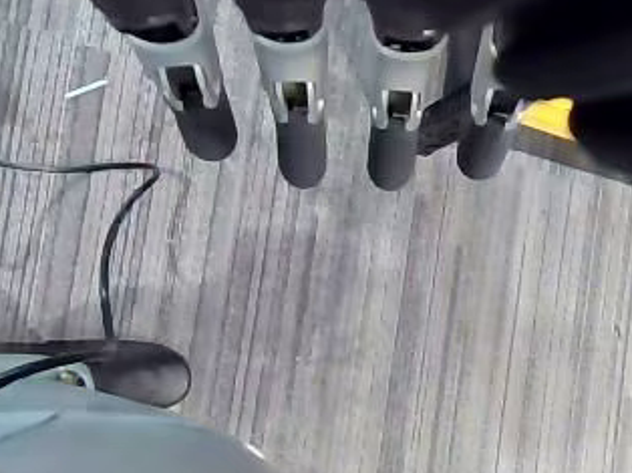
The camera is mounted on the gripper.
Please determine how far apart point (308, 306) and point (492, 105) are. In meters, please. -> Roughly 0.486 m
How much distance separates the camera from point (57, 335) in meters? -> Roughly 0.572 m
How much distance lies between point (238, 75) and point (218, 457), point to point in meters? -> Roughly 0.523 m
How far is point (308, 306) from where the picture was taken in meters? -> Roughly 0.653 m
